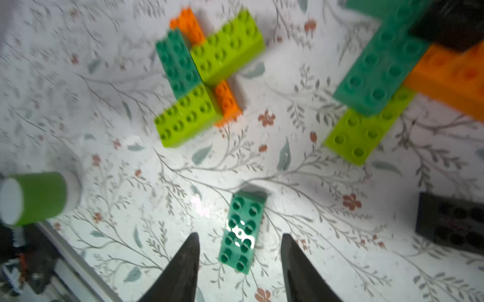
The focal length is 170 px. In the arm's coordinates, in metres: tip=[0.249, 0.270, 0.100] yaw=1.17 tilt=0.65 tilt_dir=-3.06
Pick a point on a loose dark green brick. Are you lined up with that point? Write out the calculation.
Loose dark green brick: pixel (242, 230)
Going straight down, the gripper lands at: (264, 214)
Offset right in the image ≈ -0.021 m
Offset up in the image ≈ -0.015 m
Image right, in the arm's axes = (cos(yaw), sin(yaw)) = (cos(1.17), sin(1.17)) = (0.390, 0.921)
Image up, in the arm's axes = (-sin(yaw), cos(yaw)) = (-0.921, 0.390)
Move = offset right × image right + offset up × image up = -0.021 × (0.390, 0.921) + (-0.015) × (-0.921, 0.390) = (0.006, -0.025) m
New position = tip + move = (0.249, 0.270) + (0.006, -0.025) = (0.255, 0.245) m
Length of the move = √(0.006² + (-0.025)²) = 0.026 m
Lined up (within 0.02 m)? 0.026 ≥ 0.02, so no
